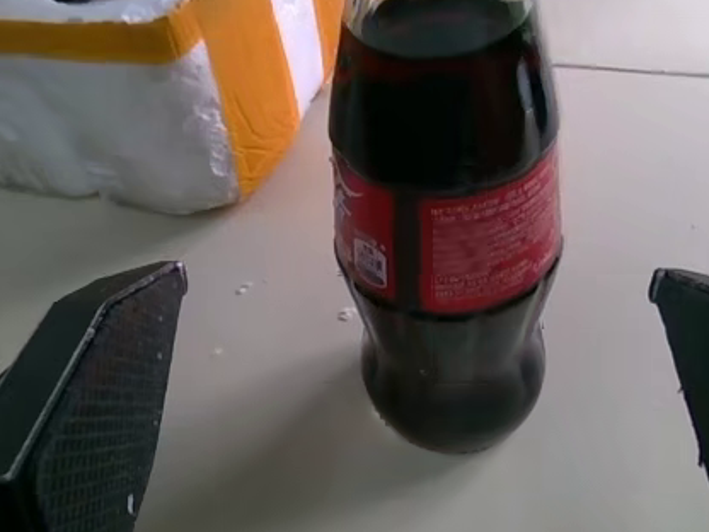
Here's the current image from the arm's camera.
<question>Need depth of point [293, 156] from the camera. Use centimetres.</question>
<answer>29.4 cm</answer>
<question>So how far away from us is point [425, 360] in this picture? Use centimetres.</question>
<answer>17.4 cm</answer>
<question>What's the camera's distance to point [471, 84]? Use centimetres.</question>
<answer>12.1 cm</answer>
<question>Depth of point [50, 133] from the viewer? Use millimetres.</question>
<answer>259 mm</answer>
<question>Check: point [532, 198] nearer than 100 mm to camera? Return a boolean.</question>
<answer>False</answer>
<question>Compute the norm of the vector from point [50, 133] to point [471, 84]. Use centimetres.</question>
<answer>19.9 cm</answer>
